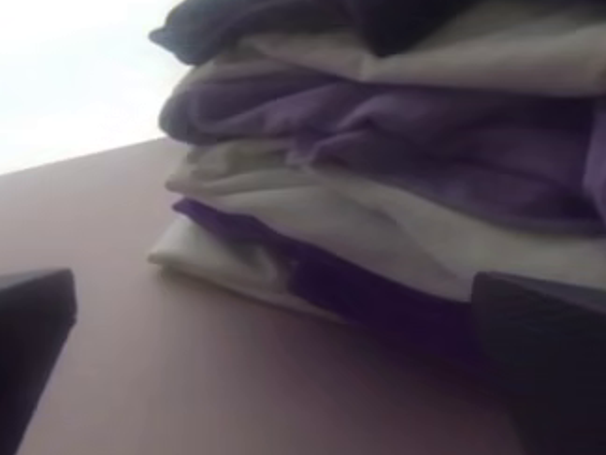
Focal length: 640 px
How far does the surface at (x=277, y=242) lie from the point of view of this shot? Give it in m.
Around 0.293 metres
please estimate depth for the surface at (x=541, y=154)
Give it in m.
Around 0.192 metres
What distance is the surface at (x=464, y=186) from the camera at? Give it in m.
Around 0.205 metres
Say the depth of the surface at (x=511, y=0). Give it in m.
Around 0.205 metres
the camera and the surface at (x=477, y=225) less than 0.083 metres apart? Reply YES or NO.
NO
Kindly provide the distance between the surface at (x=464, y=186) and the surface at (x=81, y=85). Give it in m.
Around 0.547 metres
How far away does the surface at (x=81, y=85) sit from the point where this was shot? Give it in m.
Around 0.648 metres
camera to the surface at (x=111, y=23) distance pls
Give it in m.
Around 0.622 metres
